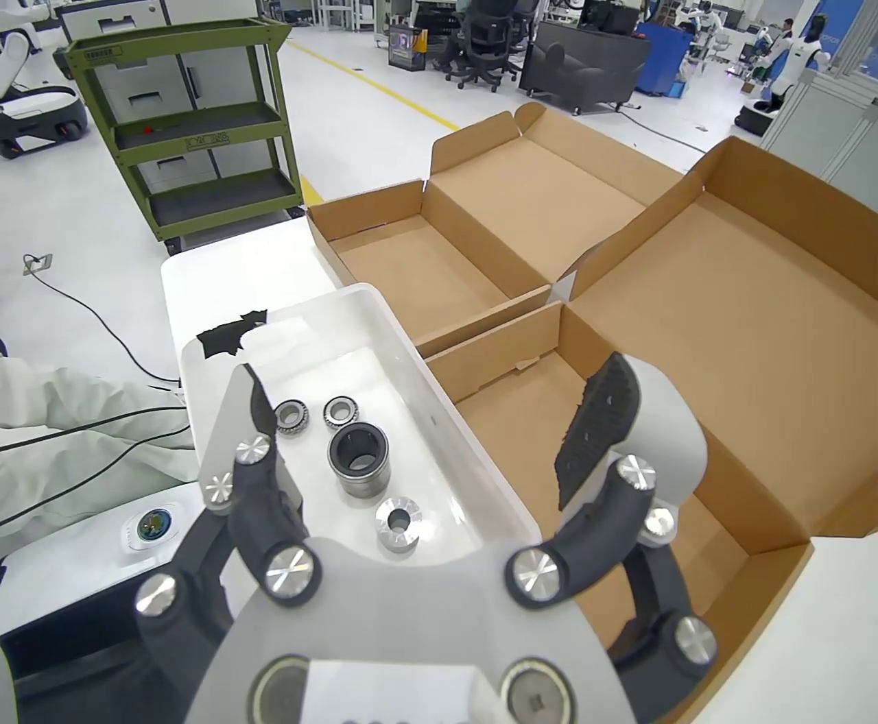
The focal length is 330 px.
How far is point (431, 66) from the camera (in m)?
3.428
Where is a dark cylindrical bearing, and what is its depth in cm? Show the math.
Location: (358, 448)
Opposite edges: (329, 462), (388, 458)
Size in pixels = √((388 - 329)² + (462 - 458)²) = 59 px
True size ≈ 4.9 cm
Distance from the camera = focal length · true size / size in pixels = 330 · 4.9 / 59 = 27.4 cm
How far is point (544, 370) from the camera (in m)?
0.408
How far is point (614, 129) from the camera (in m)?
2.710
